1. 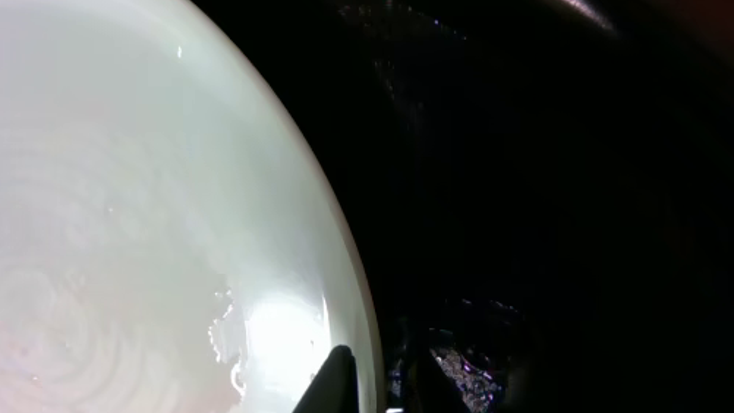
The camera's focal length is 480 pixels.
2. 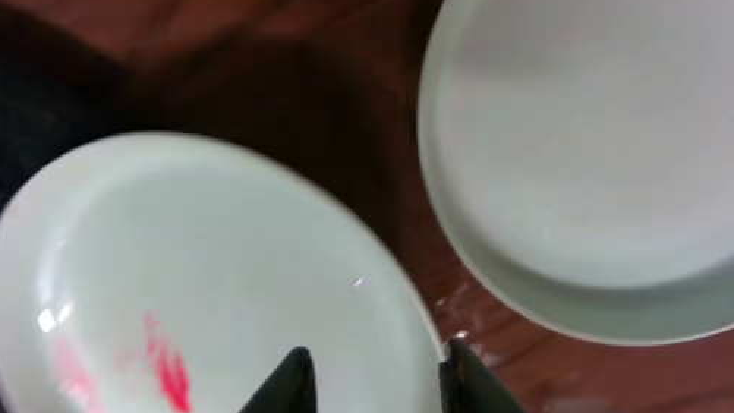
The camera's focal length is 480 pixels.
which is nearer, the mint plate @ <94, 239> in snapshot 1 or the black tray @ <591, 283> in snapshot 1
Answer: black tray
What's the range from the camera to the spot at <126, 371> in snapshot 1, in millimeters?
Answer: 126
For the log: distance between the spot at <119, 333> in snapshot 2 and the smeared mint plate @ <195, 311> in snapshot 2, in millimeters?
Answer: 36
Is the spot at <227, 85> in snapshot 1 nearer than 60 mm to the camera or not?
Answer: No
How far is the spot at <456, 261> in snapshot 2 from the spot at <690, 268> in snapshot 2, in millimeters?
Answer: 101
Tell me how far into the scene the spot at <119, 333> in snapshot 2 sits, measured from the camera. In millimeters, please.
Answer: 203
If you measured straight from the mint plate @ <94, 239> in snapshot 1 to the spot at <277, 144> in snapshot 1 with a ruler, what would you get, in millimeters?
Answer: 56
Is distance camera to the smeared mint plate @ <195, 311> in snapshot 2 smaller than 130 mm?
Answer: No
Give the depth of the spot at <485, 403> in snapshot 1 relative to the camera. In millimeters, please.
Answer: 105
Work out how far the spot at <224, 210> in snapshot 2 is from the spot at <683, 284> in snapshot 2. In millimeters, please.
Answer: 195
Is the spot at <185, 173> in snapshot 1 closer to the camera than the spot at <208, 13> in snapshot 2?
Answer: Yes
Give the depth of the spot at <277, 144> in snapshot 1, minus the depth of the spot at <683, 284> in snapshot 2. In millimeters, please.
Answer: -98
